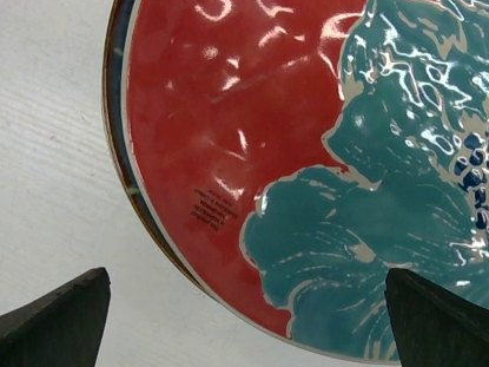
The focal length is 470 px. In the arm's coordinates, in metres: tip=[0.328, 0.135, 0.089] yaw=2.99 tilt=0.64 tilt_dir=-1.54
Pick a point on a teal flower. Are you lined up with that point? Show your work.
Teal flower: pixel (339, 123)
Going straight down, the gripper lands at: (262, 235)
Gap right in the image ≈ 0.032 m
Gap up in the image ≈ 0.047 m
Image right, in the arm's axes = (cos(yaw), sin(yaw)) = (cos(2.99), sin(2.99)) = (-0.989, 0.151)
Image up, in the arm's axes = (-sin(yaw), cos(yaw)) = (-0.151, -0.989)
Move = gap right × image right + gap up × image up = 0.032 × (-0.989, 0.151) + 0.047 × (-0.151, -0.989) = (-0.039, -0.042) m
New position = tip + move = (0.328, 0.135) + (-0.039, -0.042) = (0.289, 0.093) m
Length of the move = √((-0.039)² + (-0.042)²) = 0.057 m
Lined up (within 0.02 m)? 0.057 ≥ 0.02, so no
